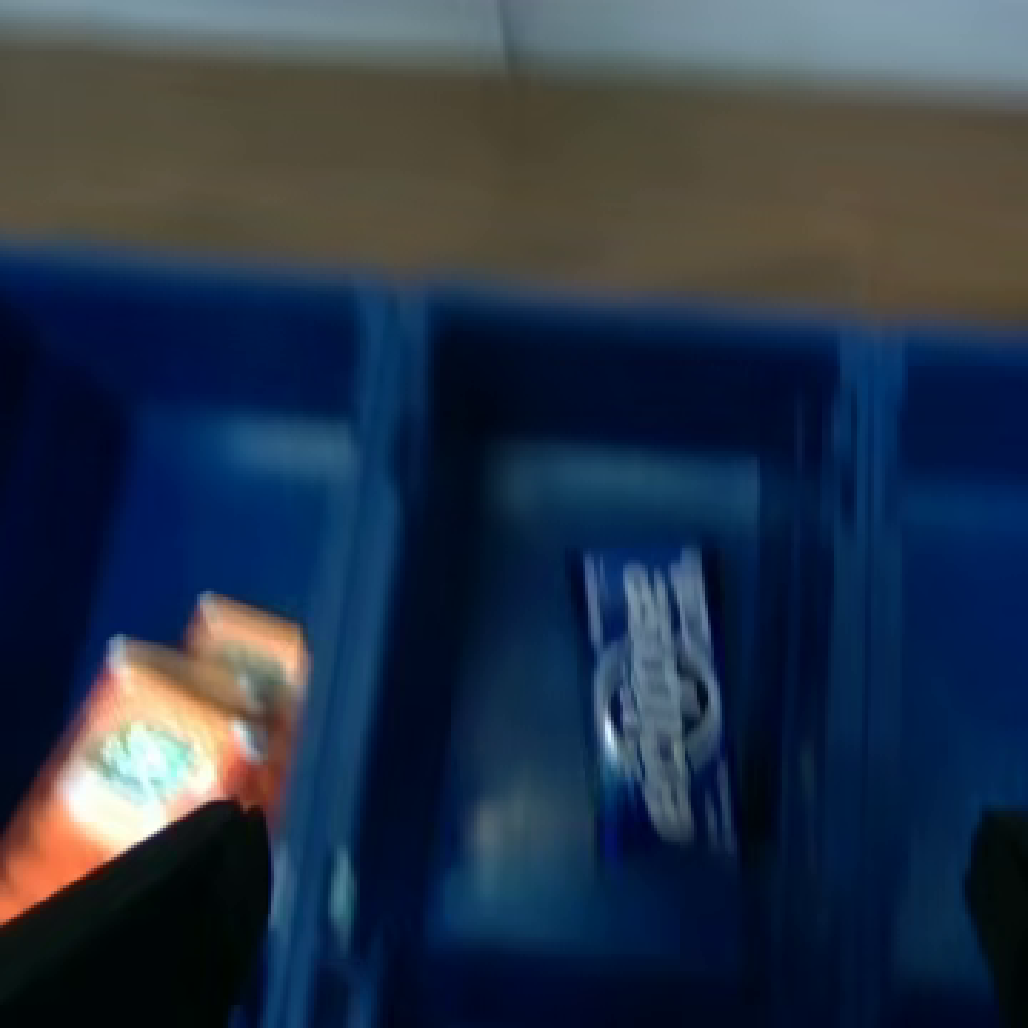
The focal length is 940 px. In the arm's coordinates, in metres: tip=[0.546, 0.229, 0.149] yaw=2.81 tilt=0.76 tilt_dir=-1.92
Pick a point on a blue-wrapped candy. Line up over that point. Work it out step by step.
Blue-wrapped candy: at (658, 701)
Going straight down, the gripper lands at: (621, 789)
Offset right in the picture: about 0.009 m
Offset up in the picture: about 0.021 m
Picture right, in the arm's axes = (cos(yaw), sin(yaw)) = (cos(2.81), sin(2.81)) = (-0.946, 0.326)
Picture up, in the arm's axes = (-sin(yaw), cos(yaw)) = (-0.326, -0.946)
Move = offset right * picture right + offset up * picture up = 0.009 * (-0.946, 0.326) + 0.021 * (-0.326, -0.946) = (-0.015, -0.017) m
Goal = tip + move = (0.546, 0.229) + (-0.015, -0.017) = (0.531, 0.212) m
Length of the move = sqrt((-0.015)^2 + (-0.017)^2) = 0.023 m
Lined up already (within 0.02 m)? 0.023 >= 0.02, so no
